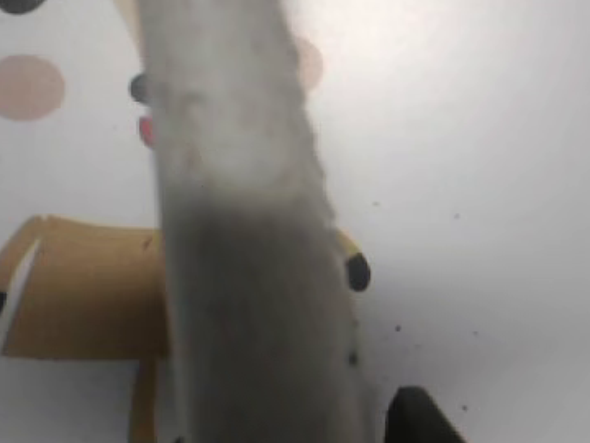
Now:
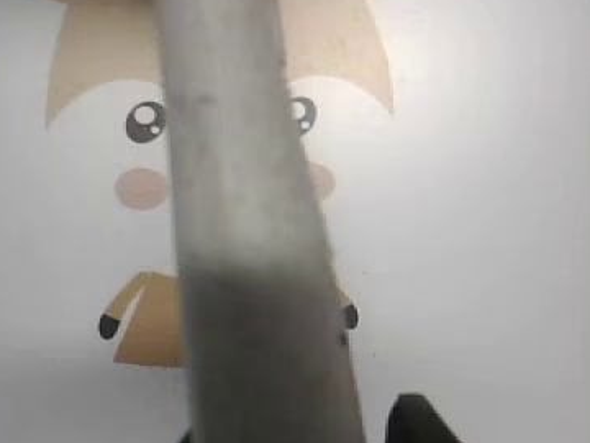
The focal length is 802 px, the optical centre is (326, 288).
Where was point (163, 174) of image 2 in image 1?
[55, 64]
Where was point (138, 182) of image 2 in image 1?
[18, 78]
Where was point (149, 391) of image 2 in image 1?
[59, 397]
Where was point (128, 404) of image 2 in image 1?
[28, 418]
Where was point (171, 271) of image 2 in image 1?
[79, 214]
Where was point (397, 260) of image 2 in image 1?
[427, 182]
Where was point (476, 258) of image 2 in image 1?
[550, 174]
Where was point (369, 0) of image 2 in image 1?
out of view
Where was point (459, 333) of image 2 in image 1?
[527, 292]
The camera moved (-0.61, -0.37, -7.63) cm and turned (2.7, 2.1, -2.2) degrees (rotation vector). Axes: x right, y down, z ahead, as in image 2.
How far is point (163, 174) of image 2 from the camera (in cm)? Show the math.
Same point in image 1: (55, 64)
Lens distortion: small
Corrected for the turn = (55, 64) rotated by (-2.7, -2.1, 2.2) degrees = (34, 91)
Disparity in x = 34 - 163 = -129 px
Pixels from centre = 34 - 326 = -292 px
Depth = (focal length * move right - pixels from centre * move ahead) / disparity = (802 * (-0.61) - (-292) * (-7.63)) / (-129) = (-489.22 - 2227.96) / (-129) = -2717.18 / (-129) = 21.1 cm
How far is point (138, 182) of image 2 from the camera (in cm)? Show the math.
Same point in image 1: (18, 78)
Lens distortion: small
Corrected for the turn = (18, 78) rotated by (-2.7, -2.1, 2.2) degrees = (-5, 103)
Disparity in x = -5 - 138 = -143 px
Pixels from centre = -5 - 326 = -331 px
Depth = (focal length * move right - pixels from centre * move ahead) / disparity = (802 * (-0.61) - (-331) * (-7.63)) / (-143) = (-489.22 - 2525.53) / (-143) = -3014.75 / (-143) = 21.1 cm
